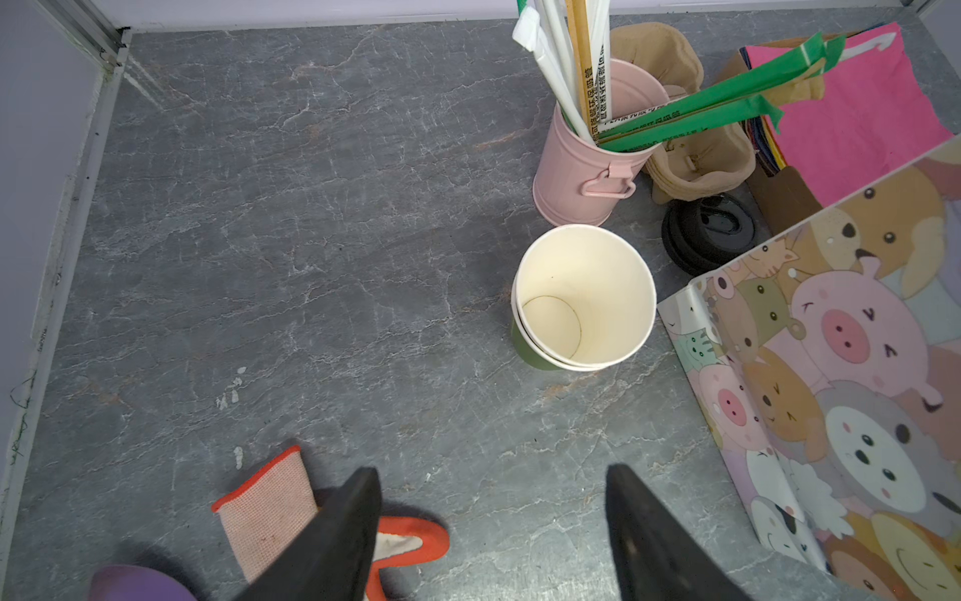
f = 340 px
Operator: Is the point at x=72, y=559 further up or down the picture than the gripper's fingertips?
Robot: Down
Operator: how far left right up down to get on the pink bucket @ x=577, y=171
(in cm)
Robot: Right: 7.9 centimeters, then up: 4.7 centimeters
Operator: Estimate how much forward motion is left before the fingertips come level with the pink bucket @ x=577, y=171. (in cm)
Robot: Approximately 23.9 centimeters
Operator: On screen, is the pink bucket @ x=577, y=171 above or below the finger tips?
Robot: Above
